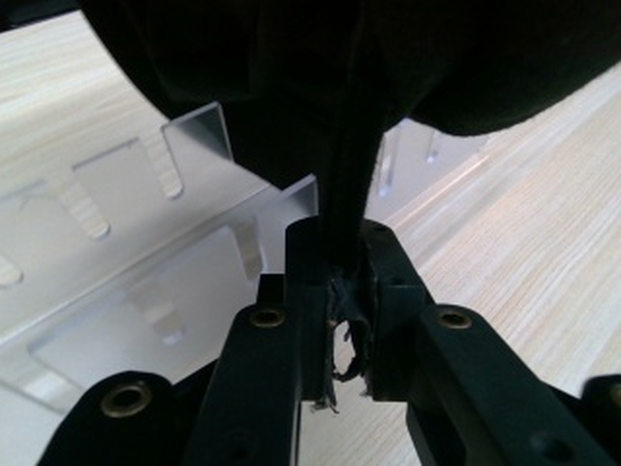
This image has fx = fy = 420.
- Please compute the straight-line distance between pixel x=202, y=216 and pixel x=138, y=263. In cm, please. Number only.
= 3.9
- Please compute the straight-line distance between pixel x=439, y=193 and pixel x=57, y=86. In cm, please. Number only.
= 29.8
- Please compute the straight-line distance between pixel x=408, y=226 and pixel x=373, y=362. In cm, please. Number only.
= 16.3
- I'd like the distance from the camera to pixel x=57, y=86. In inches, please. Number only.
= 12.7
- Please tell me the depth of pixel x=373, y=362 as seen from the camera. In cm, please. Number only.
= 8.3
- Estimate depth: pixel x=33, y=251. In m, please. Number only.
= 0.162
